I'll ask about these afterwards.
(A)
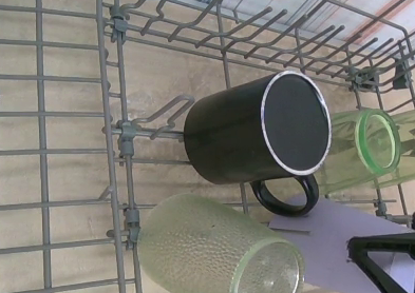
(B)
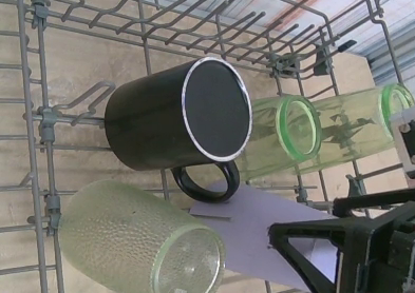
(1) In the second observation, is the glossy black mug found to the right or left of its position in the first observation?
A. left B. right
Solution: A
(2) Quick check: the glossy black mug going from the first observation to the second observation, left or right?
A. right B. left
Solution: B
